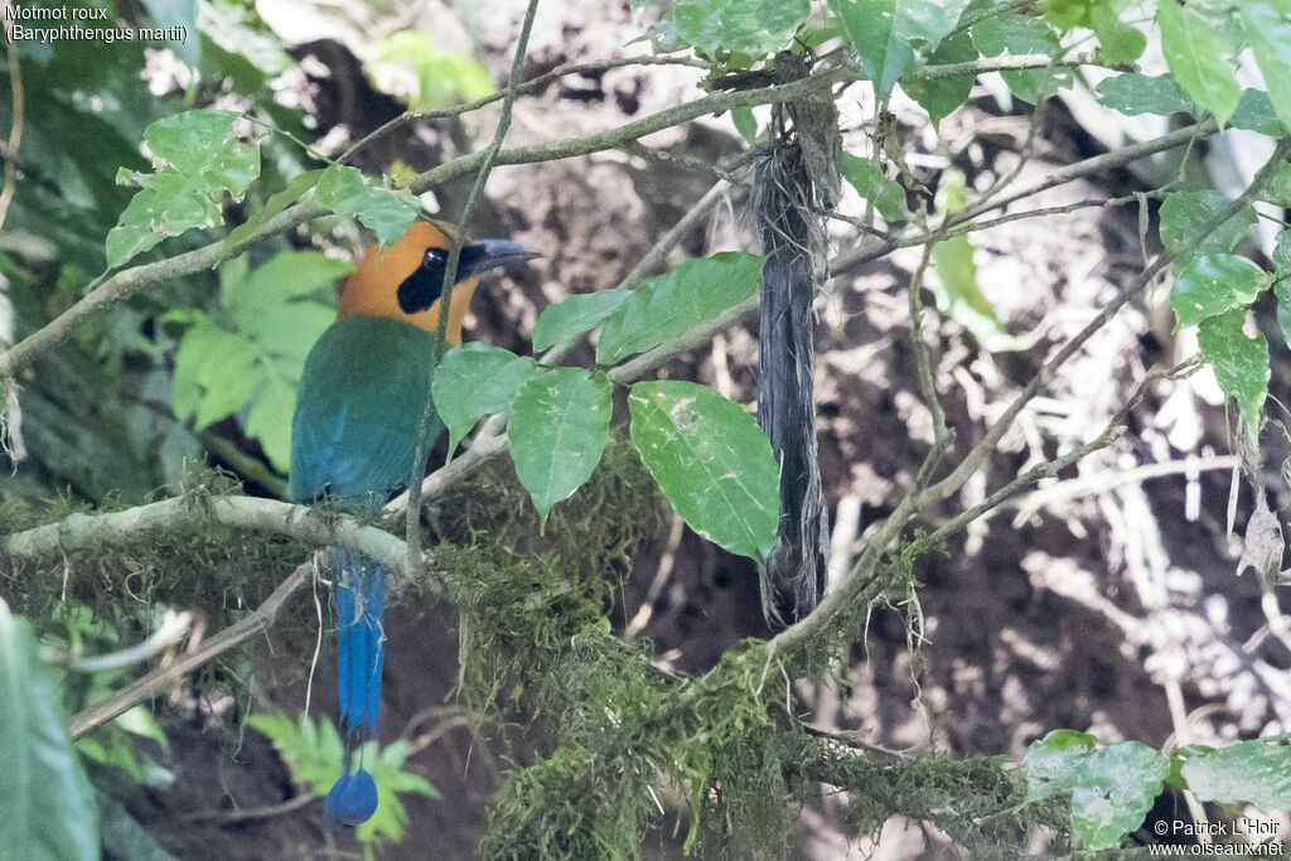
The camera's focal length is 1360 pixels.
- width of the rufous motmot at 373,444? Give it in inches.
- 4.0 inches
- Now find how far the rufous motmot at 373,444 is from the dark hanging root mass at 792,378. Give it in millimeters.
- 353 millimeters
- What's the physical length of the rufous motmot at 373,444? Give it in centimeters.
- 45.6 centimeters
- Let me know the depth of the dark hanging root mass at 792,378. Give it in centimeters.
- 81.2 centimeters
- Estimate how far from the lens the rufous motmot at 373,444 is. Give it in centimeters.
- 101.1 centimeters
